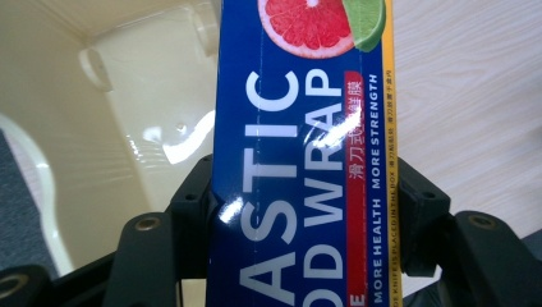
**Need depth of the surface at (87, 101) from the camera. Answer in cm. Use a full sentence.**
The range from the camera to the surface at (87, 101) is 28.9 cm.

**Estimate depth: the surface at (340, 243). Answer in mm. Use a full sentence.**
From the lens, the surface at (340, 243) is about 76 mm away.

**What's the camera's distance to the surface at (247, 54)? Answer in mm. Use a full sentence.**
Seen from the camera, the surface at (247, 54) lies at a depth of 84 mm.

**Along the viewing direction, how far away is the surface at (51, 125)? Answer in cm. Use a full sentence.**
The surface at (51, 125) is at a depth of 22.3 cm.

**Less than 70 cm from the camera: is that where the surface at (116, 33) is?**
yes

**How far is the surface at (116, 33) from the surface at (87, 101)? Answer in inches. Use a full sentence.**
Measured point to point, the surface at (116, 33) and the surface at (87, 101) are 4.0 in apart.

